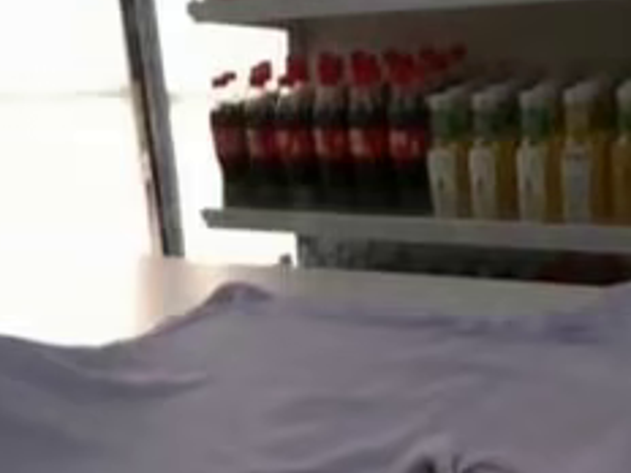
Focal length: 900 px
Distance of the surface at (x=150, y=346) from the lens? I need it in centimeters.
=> 74.9cm
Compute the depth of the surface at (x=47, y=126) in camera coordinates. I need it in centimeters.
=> 281.7cm
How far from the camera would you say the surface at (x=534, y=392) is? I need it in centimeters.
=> 58.0cm
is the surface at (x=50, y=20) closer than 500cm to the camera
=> yep
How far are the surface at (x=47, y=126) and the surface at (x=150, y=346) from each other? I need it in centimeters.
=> 220.4cm
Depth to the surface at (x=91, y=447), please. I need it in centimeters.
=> 56.0cm
